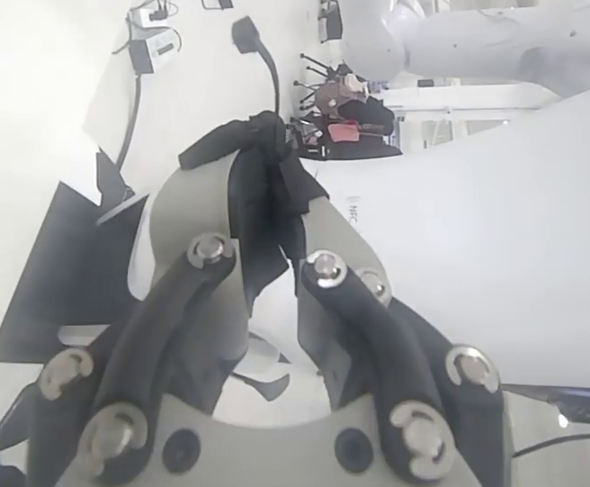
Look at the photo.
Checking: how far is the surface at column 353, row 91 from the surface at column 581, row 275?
393.3 cm
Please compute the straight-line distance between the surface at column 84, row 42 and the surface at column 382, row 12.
34.6 cm
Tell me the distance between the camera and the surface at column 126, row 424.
6.6 cm
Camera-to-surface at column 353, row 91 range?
386.7 cm
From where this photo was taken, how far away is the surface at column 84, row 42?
35.4 cm
